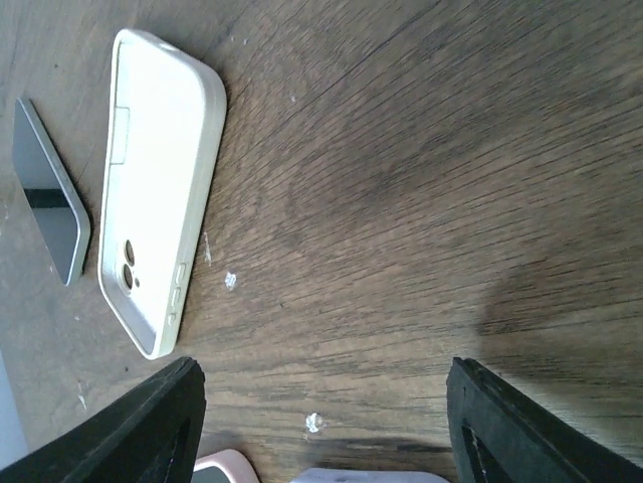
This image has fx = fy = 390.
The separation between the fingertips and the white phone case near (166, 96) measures 13.9 cm.
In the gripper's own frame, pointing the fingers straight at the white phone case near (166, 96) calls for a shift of 6.9 cm to the left and 5.7 cm up.
